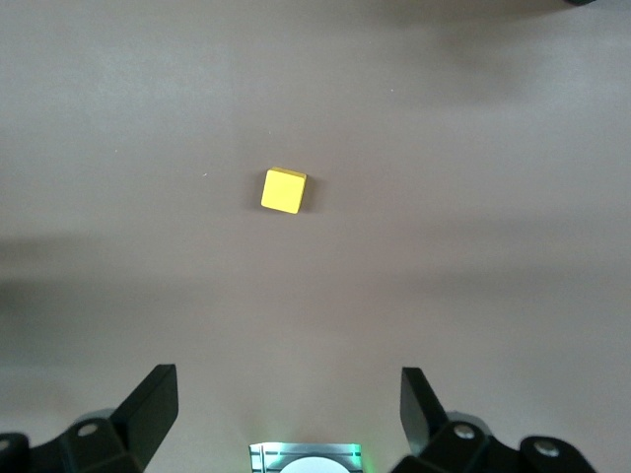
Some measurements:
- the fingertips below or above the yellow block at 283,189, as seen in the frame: below
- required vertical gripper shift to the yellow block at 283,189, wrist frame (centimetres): up: 8.3
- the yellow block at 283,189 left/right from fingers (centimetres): left: 3.2
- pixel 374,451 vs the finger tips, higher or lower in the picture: lower
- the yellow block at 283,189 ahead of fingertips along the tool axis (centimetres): 35.6
